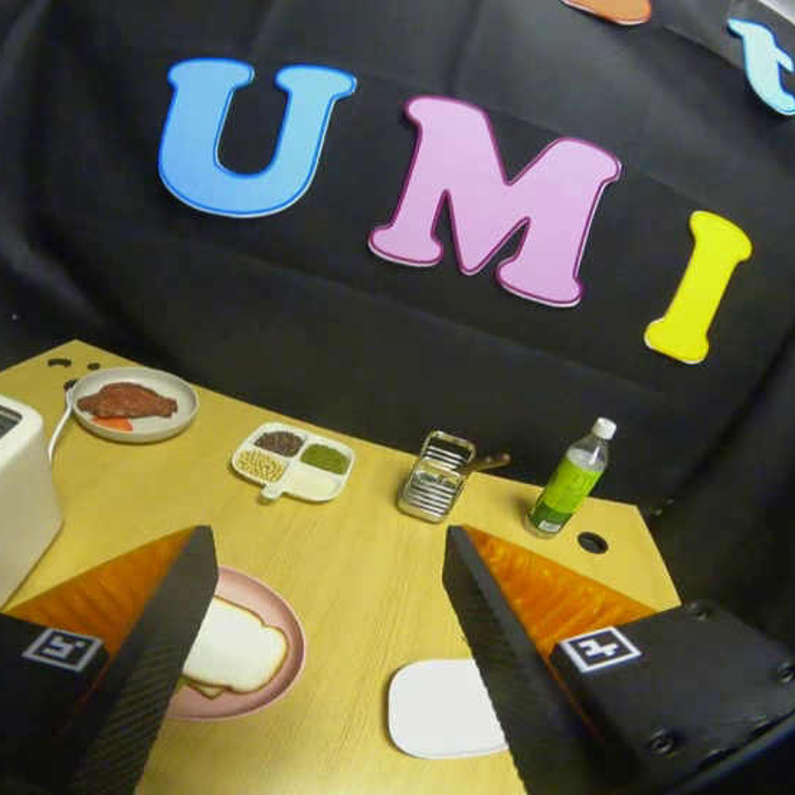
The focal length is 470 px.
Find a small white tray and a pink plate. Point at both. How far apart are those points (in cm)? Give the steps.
Small white tray: pixel (306, 483), depth ~ 61.9 cm
Pink plate: pixel (248, 591), depth ~ 39.7 cm
Gap in the image plane ~ 7.4 cm
Depth gap = 61.9 - 39.7 = 22.2 cm
Distance = sqrt(gap in the image plane**2 + depth gap**2) = sqrt(7.4**2 + 22.2**2) = 23.4 cm
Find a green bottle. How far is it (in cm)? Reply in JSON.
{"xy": [588, 458], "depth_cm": 56.0}
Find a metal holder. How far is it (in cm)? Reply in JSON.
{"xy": [434, 483], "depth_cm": 60.0}
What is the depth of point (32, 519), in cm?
34.3
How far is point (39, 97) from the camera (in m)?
0.708
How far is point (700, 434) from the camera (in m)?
0.758
